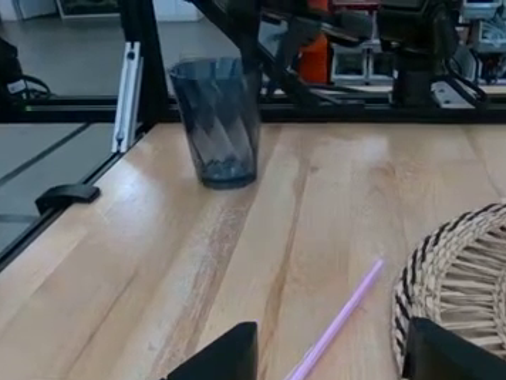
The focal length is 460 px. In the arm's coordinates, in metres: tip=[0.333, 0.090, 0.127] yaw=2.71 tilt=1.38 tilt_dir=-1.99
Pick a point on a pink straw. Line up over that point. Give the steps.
Pink straw: at (317, 349)
Going straight down, the gripper lands: below the image
Offset right in the image ≈ 0.002 m
Offset up in the image ≈ 0.130 m
Image right, in the arm's axes = (cos(yaw), sin(yaw)) = (cos(2.71), sin(2.71)) = (-0.908, 0.418)
Image up, in the arm's axes = (-sin(yaw), cos(yaw)) = (-0.418, -0.908)
Move = offset right × image right + offset up × image up = 0.002 × (-0.908, 0.418) + 0.130 × (-0.418, -0.908) = (-0.056, -0.117) m
Goal = tip + move = (0.333, 0.090) + (-0.056, -0.117) = (0.277, -0.027) m
Distance to move = √((-0.056)² + (-0.117)²) = 0.130 m
Lined up before moving (within 0.02 m)? 0.130 ≥ 0.02, so no
